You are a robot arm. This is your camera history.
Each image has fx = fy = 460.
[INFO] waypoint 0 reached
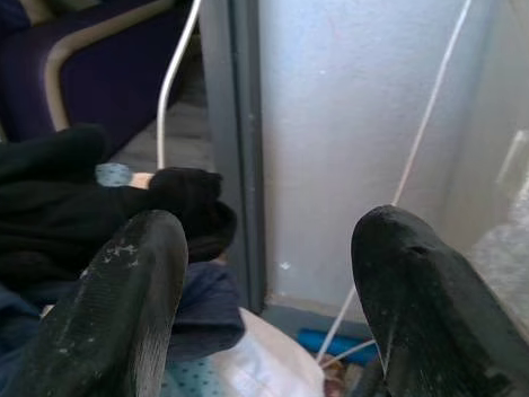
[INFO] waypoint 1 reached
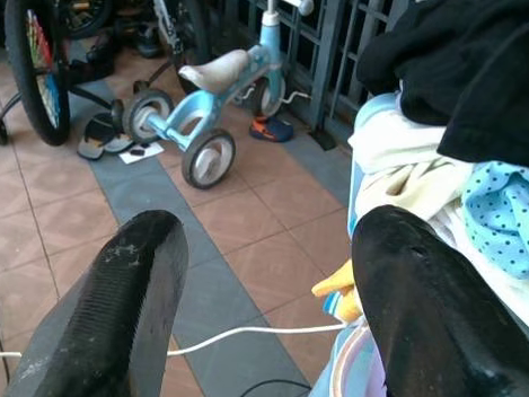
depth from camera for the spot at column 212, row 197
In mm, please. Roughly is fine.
Roughly 1278 mm.

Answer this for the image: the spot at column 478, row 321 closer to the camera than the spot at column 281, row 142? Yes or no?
Yes.

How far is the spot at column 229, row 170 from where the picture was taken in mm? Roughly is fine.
Roughly 1361 mm.

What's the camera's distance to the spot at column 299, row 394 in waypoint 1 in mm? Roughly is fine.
Roughly 907 mm.

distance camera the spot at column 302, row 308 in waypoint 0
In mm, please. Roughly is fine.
Roughly 1015 mm.

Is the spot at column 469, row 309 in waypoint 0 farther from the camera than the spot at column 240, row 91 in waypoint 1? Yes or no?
No.

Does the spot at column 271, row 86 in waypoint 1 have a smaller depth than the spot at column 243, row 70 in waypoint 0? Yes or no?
No.

